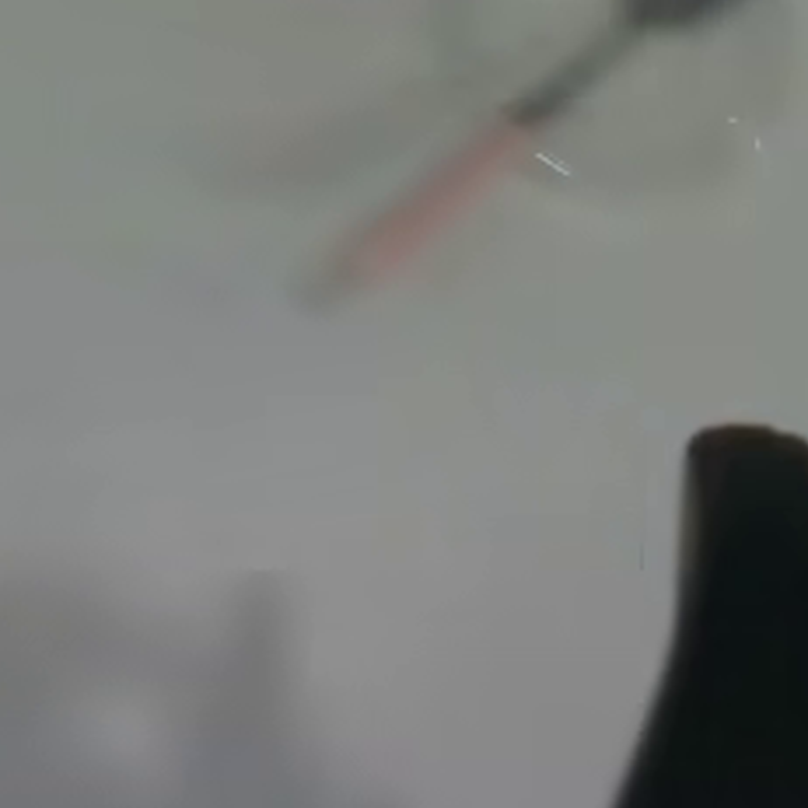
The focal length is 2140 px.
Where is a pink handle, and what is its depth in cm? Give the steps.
Pixel: (501, 145)
Edge pixels: (329, 291), (524, 126)
Span in pixels = sqrt((524 - 329)^2 + (291 - 126)^2) = 255 px
Actual span: about 6.4 cm
Distance = focal length * actual span / span in pixels = 2140 * 6.4 / 255 = 53.7 cm
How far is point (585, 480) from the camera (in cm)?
50.6
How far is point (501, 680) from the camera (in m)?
0.490
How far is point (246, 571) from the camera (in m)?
0.486
